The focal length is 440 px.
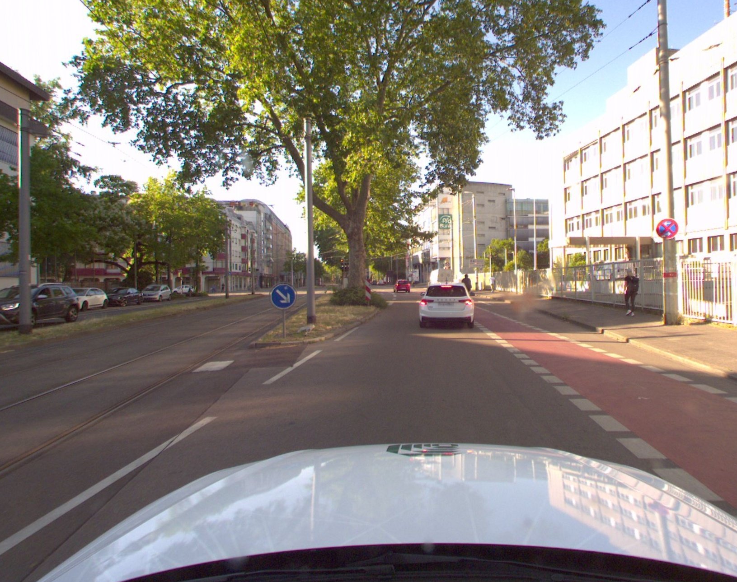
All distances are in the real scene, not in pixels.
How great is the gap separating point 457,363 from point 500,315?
36.6 ft

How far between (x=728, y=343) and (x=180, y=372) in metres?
10.8

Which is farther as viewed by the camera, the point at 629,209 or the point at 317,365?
the point at 629,209

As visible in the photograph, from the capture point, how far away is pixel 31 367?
9.31m

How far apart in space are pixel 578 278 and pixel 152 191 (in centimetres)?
4173

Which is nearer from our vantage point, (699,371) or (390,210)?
(699,371)

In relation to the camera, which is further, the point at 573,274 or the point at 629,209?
the point at 629,209

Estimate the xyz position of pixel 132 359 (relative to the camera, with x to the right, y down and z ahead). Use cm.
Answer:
(-483, 139, 982)

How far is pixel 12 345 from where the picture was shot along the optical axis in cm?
1176

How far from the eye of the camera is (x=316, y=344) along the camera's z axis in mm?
10892

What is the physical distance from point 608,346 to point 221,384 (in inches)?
316

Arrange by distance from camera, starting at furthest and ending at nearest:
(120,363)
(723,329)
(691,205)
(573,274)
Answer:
(691,205), (573,274), (723,329), (120,363)

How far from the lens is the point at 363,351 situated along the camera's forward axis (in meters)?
9.36

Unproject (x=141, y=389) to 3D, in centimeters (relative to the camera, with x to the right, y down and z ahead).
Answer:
(-325, 142, 689)

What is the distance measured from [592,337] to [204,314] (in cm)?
1838

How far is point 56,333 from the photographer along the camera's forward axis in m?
14.2

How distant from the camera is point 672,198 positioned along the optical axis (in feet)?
137

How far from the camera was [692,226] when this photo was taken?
128 ft

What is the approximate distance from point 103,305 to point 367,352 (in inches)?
1144

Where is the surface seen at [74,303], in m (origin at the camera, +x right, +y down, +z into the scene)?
(-12.23, 0.48, 20.14)

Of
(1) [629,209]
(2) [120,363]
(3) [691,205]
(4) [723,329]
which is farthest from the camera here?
(1) [629,209]

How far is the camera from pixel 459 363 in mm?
7588

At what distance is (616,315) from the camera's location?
49.0 feet
